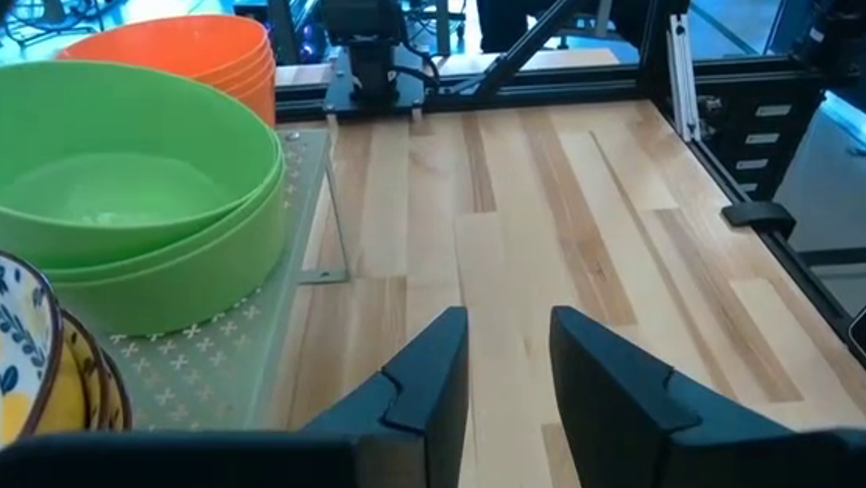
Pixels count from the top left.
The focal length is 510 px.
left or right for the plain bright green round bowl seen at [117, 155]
left
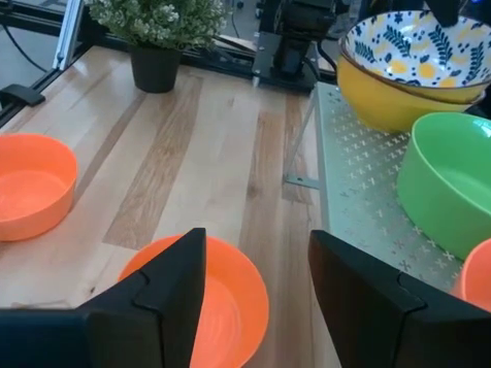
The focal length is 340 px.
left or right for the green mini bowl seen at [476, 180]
right
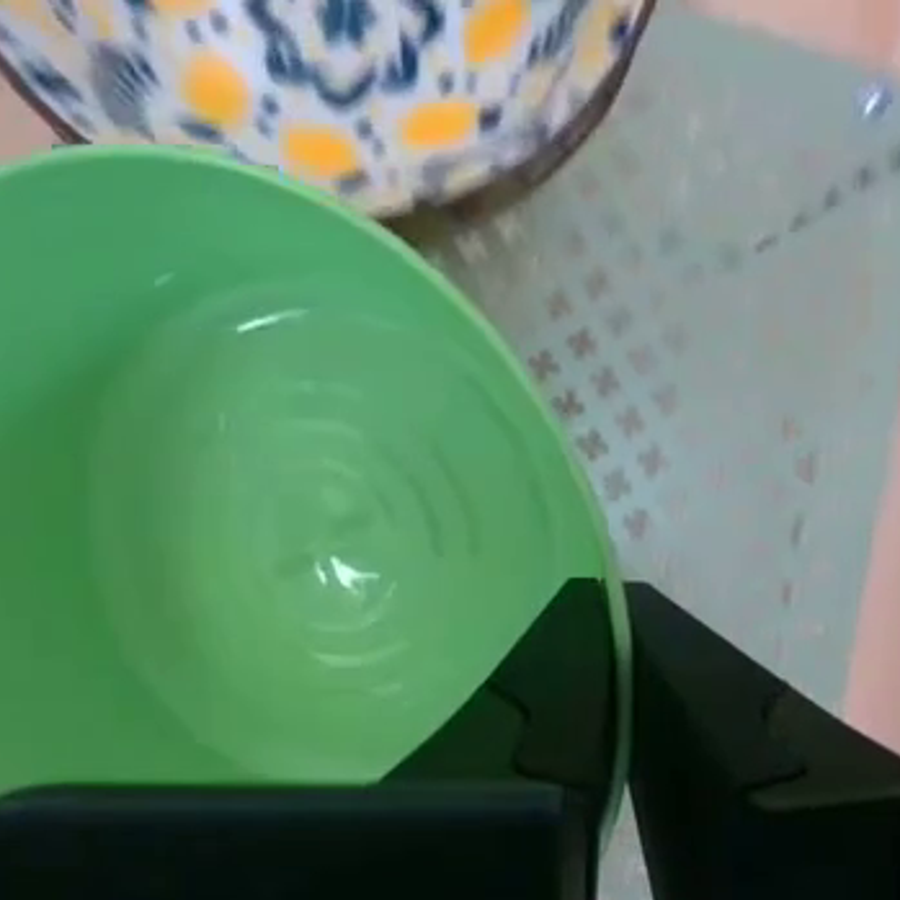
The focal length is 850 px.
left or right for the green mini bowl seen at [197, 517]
left
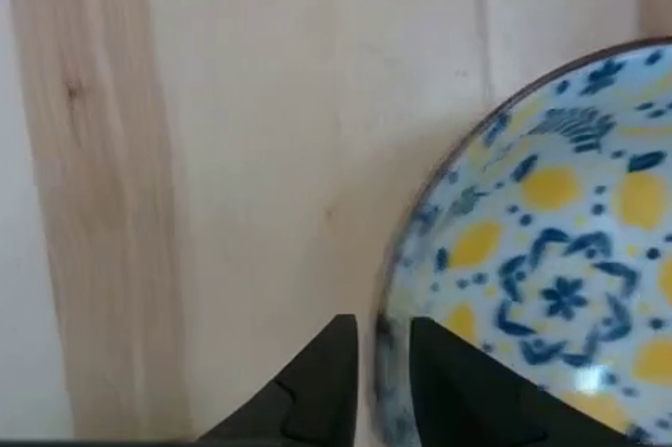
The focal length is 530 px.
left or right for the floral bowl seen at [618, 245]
right
